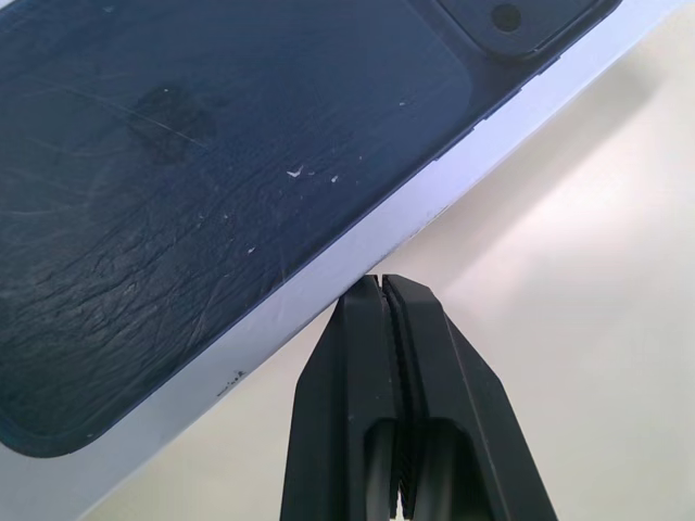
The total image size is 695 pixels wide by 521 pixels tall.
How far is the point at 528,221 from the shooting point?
0.463 feet

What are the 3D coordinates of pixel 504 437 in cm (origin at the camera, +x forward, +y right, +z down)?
(6.1, 2.3, 2.5)

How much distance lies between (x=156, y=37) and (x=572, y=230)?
13.4cm

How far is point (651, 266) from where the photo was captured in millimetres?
142

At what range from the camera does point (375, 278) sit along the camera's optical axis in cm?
9.1

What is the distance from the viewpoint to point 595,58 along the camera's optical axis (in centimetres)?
9.4

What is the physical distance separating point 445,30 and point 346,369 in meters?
0.083

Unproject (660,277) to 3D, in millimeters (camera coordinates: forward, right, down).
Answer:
(141, 107, 6)

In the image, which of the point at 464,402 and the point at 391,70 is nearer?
the point at 464,402

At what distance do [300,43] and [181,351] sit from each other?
7.4 centimetres

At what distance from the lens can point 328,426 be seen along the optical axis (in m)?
0.062

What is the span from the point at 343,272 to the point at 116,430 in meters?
0.053

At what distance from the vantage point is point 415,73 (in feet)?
0.326

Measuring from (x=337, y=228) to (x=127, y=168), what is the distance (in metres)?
0.047

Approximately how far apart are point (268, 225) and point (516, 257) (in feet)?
0.284

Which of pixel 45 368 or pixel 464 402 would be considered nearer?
pixel 464 402

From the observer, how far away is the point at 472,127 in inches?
3.61

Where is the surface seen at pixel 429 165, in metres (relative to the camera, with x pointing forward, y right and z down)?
(0.090, 0.018, -0.020)

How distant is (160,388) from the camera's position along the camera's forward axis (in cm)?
8.2

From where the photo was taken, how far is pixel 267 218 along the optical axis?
93mm
